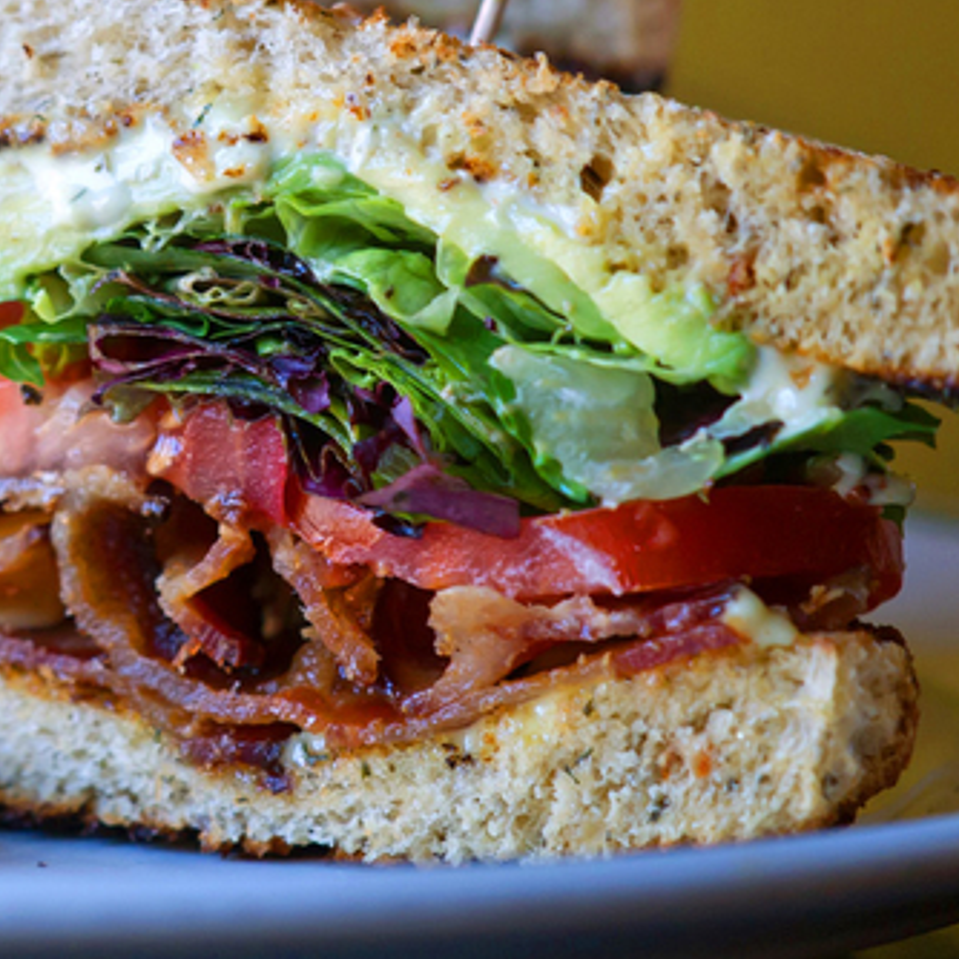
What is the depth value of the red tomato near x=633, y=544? about 27 cm
